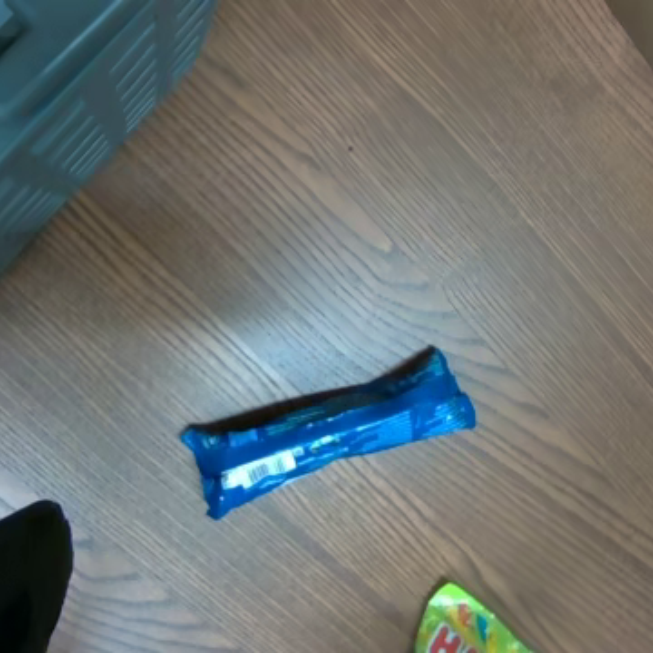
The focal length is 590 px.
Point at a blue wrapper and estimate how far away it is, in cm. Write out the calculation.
Position in the image: (412, 407)
Edges: (202, 473), (456, 382)
Size in the image = sqrt((456 - 202)^2 + (473 - 382)^2) = 270 px
Actual size ≈ 18.1 cm
Depth = focal length * actual size / size in the image = 590 * 18.1 / 270 = 39.6 cm
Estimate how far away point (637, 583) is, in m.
0.513
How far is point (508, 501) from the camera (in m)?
0.469
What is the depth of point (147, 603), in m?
0.399
